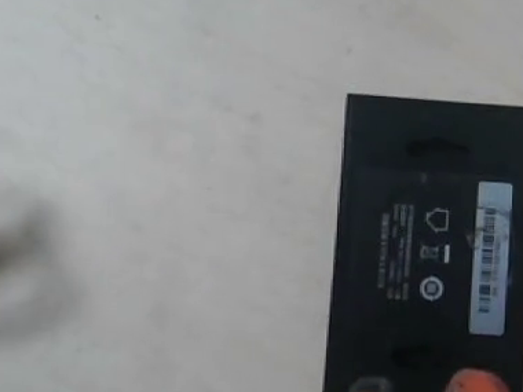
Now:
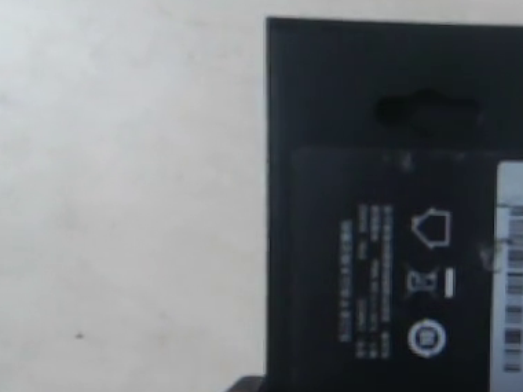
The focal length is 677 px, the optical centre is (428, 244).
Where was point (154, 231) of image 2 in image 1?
[221, 331]
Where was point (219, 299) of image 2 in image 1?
[255, 386]
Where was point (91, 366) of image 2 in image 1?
out of view
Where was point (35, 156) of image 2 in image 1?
[150, 266]
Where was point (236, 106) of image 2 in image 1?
[298, 257]
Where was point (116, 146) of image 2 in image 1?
[209, 269]
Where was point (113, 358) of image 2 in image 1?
out of view
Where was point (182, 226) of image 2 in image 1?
[241, 330]
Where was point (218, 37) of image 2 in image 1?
[296, 212]
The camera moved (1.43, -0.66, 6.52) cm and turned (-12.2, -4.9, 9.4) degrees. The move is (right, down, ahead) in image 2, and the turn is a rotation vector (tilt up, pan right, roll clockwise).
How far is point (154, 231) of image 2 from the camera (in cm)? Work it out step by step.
Match in image 1: (221, 331)
Lens distortion: small
Without the rotation = (221, 331) rotated by (12.2, 4.9, -9.4) degrees = (289, 213)
Shift in x = 289 − 154 = 135 px
Pixels from centre = 289 − 428 = -139 px
Depth = (focal length × move right − pixels from centre × move ahead) ÷ shift = (677 × 1.43 − (-139) × 6.52) ÷ 135 = (968.11 − (-906.28)) ÷ 135 = 1874.39 ÷ 135 = 13.9 cm
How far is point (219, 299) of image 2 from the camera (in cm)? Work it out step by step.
Match in image 1: (255, 386)
Lens distortion: small
Without the rotation = (255, 386) rotated by (12.2, 4.9, -9.4) degrees = (332, 260)
Shift in x = 332 − 219 = 113 px
Pixels from centre = 332 − 428 = -96 px
Depth = (focal length × move right − pixels from centre × move ahead) ÷ shift = (677 × 1.43 − (-96) × 6.52) ÷ 113 = (968.11 − (-625.92)) ÷ 113 = 1594.03 ÷ 113 = 14.1 cm
